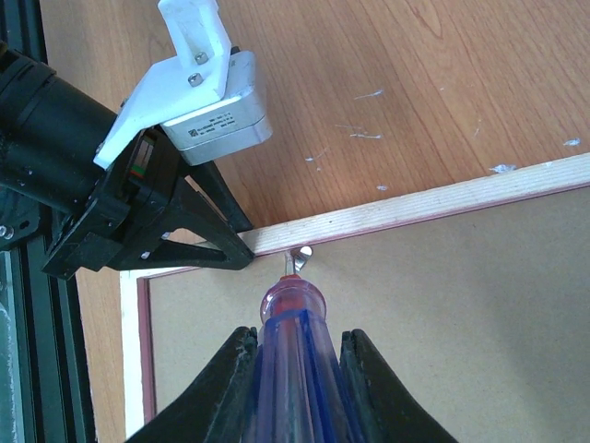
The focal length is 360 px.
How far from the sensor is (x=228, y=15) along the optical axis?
0.297 metres

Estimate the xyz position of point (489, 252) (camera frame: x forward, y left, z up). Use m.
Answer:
(0.203, -0.111, -0.019)

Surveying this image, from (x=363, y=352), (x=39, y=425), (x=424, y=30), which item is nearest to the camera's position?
(x=363, y=352)

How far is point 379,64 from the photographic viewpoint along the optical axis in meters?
0.248

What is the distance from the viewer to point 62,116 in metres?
0.157

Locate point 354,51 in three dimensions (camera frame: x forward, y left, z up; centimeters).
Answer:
(25.6, -4.3, 12.0)

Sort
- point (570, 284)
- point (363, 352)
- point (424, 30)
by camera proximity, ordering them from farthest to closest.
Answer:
point (424, 30), point (570, 284), point (363, 352)

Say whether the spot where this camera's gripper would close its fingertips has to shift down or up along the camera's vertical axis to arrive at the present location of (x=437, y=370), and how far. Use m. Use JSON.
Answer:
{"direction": "down", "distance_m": 0.052}

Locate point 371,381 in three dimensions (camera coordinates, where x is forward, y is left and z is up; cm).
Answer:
(6.3, -1.3, -2.8)

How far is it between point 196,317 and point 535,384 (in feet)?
0.664

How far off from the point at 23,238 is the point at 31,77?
0.209 meters

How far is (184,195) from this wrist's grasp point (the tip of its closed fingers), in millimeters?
106

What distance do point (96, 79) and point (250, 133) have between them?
263 mm

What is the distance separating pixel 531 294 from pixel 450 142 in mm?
99

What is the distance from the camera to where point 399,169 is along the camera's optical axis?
23.0cm

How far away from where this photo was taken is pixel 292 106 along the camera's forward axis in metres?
0.262

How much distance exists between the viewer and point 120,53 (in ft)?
1.072

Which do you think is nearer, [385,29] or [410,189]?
[410,189]

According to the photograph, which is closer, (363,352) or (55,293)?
(363,352)

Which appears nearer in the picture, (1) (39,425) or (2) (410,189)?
(2) (410,189)

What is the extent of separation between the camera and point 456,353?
0.655ft

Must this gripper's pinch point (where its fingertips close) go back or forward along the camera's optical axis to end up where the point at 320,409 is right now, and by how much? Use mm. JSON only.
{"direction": "back", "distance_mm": 38}

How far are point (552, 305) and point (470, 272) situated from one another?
4.3cm

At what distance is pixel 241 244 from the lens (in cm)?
21.7

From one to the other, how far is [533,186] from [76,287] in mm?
333

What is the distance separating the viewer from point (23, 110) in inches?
5.86

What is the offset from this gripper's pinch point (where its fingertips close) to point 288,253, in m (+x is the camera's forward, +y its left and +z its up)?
(0.139, 0.006, 0.011)
